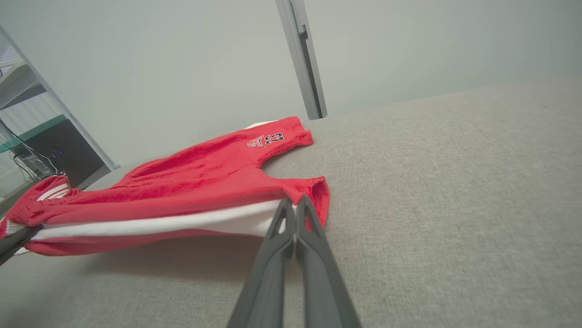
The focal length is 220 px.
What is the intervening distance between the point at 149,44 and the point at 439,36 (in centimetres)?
84.4

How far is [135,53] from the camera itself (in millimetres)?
723

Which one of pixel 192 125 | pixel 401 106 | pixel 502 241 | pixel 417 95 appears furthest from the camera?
pixel 192 125

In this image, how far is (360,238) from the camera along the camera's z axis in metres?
0.180

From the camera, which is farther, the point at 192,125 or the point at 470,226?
the point at 192,125

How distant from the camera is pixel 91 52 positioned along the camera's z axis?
740 millimetres

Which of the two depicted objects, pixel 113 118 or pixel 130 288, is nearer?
pixel 130 288

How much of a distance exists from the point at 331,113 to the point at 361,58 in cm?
17.5

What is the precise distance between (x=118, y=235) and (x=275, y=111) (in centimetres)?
66.7

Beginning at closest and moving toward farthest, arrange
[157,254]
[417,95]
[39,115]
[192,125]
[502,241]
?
[502,241] → [157,254] → [417,95] → [192,125] → [39,115]

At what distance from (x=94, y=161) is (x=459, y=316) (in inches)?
104.44

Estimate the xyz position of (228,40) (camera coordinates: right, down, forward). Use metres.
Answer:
(-0.182, -0.420, 0.655)

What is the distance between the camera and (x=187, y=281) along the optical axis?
20.2 cm

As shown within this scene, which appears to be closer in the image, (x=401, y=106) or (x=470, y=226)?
(x=470, y=226)

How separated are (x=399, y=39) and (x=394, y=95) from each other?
0.487 ft

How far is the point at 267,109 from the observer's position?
768 mm

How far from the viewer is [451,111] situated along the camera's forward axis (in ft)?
0.978

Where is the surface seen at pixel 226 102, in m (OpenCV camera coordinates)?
(-0.224, -0.278, 0.781)

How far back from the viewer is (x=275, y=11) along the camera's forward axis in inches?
23.23

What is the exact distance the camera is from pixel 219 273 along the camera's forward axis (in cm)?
19.7

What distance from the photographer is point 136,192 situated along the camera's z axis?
0.804 feet

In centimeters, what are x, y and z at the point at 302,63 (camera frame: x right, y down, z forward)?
(3.4, -35.5, 66.4)

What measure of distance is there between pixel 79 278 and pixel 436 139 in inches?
17.57
